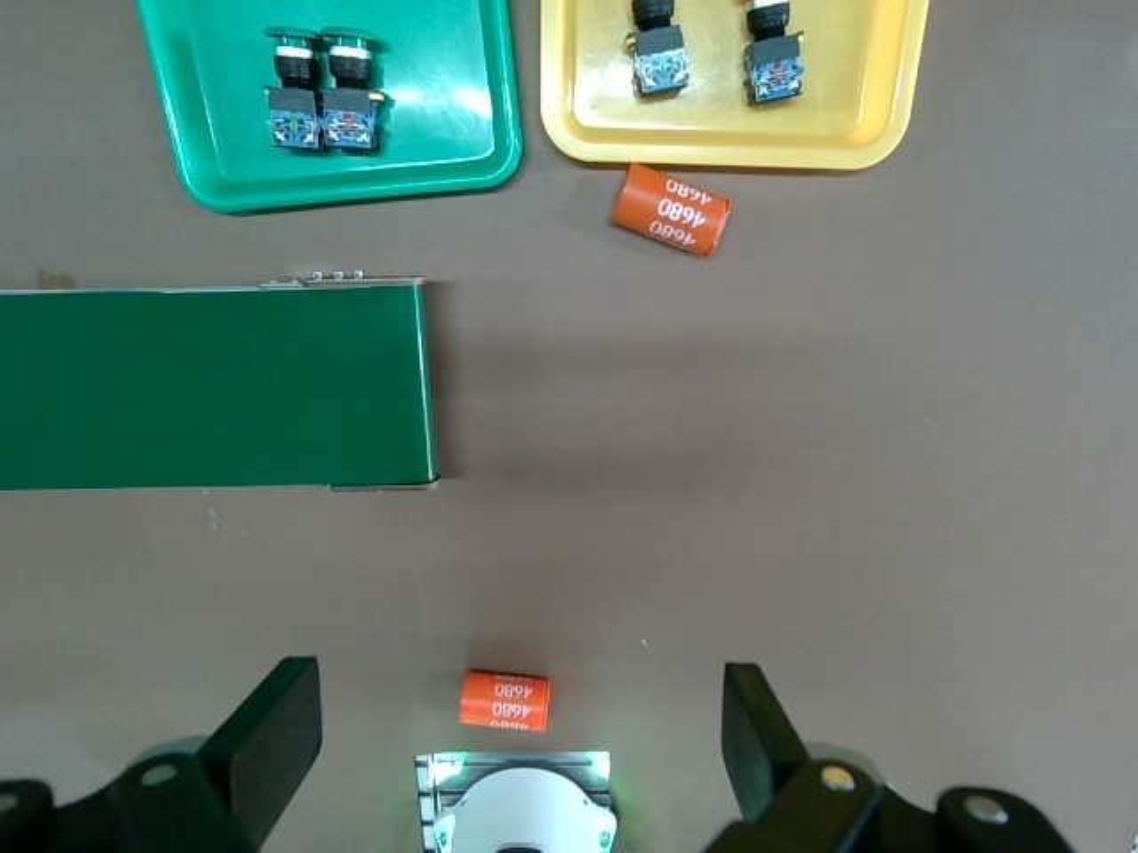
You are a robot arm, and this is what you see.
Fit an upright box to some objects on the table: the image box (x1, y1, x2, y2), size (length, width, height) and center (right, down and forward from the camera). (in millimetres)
1. orange cylinder: [459, 670, 549, 732]; [83, 41, 32]; [-60, 260, 656] mm

